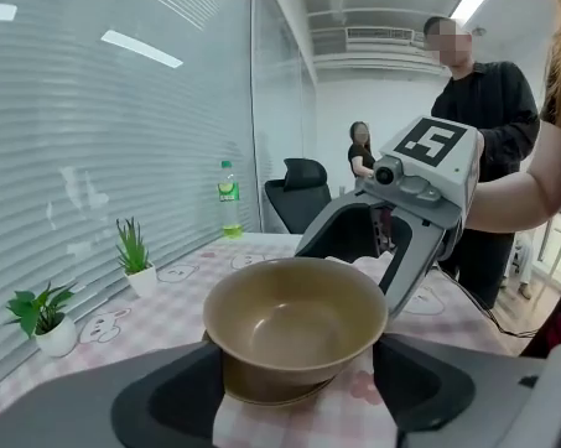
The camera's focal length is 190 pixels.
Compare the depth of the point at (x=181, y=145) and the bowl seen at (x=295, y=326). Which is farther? the point at (x=181, y=145)
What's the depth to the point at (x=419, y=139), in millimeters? 140 millimeters
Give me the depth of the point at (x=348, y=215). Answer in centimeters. 18.8 centimeters
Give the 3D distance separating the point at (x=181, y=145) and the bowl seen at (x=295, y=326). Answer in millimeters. 545 millimeters
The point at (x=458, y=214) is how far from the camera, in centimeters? 11.1 centimeters
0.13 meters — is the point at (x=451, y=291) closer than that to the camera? no
